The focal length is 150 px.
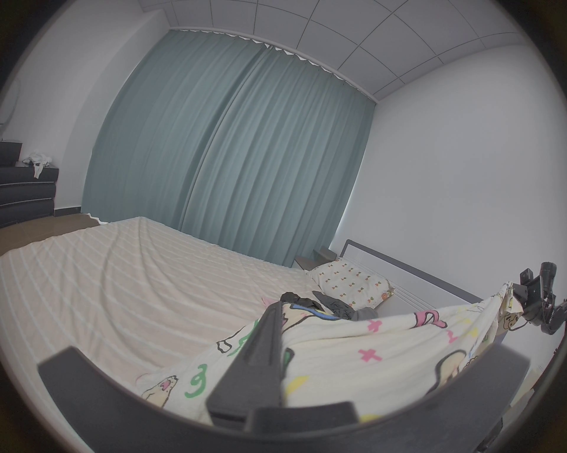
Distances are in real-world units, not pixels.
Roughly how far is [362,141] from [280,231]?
156.9cm

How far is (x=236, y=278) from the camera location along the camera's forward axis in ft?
2.86

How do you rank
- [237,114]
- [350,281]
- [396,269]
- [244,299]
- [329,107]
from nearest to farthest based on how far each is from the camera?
[244,299] → [396,269] → [350,281] → [237,114] → [329,107]

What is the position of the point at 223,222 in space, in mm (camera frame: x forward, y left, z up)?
(1506, 612, 38)

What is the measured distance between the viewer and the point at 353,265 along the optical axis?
4.068ft

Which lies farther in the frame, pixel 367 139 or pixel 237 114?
pixel 367 139

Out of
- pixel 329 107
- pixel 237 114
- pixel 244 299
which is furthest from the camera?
pixel 329 107

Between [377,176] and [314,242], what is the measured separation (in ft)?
3.40

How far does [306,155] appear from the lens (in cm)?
158.1

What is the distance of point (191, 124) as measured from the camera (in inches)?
49.21

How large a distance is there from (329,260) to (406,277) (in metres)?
0.82

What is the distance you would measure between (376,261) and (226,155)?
168.2 centimetres

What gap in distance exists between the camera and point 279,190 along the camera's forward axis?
5.186 feet

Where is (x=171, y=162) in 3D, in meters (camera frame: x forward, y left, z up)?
(1.277, 1.142, 0.660)

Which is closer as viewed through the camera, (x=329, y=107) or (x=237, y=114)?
(x=237, y=114)

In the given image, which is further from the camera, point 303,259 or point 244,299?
point 303,259

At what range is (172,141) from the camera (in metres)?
1.24

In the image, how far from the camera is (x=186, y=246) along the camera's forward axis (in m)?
0.99

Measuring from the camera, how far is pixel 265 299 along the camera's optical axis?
761 millimetres

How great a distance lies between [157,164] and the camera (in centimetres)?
124.7

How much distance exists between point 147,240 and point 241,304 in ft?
2.42

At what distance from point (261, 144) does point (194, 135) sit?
27.54 inches

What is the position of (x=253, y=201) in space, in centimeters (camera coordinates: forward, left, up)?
(155.0, 30.0, 26.1)
